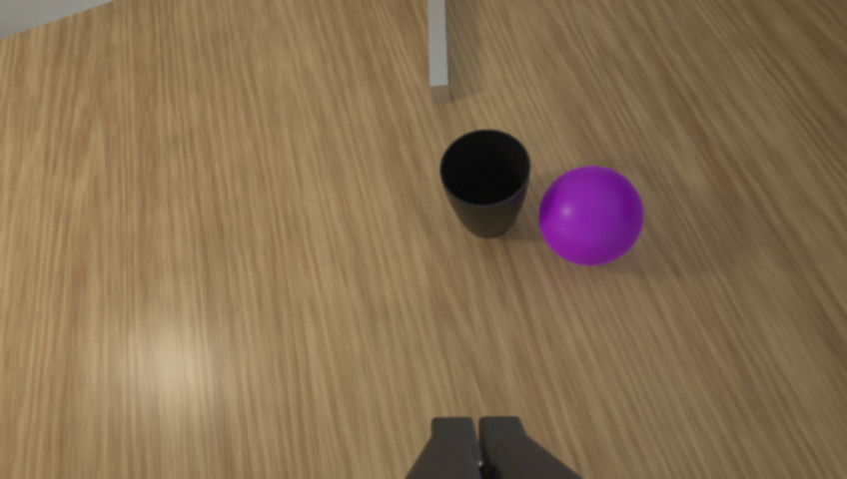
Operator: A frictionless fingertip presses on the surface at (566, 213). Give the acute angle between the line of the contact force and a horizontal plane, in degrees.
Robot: Roughly 52 degrees
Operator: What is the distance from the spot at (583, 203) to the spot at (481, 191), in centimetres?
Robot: Roughly 9.6 centimetres
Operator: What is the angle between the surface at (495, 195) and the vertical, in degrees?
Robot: Roughly 90 degrees
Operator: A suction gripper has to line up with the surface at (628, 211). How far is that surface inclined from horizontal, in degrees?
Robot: Roughly 40 degrees
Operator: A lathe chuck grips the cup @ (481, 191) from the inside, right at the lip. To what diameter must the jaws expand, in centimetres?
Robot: Roughly 5.6 centimetres
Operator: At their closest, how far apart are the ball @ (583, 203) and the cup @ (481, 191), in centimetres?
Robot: Roughly 1.1 centimetres
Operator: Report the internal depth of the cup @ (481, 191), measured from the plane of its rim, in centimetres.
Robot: Roughly 6.2 centimetres
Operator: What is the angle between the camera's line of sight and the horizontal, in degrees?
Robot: Roughly 65 degrees
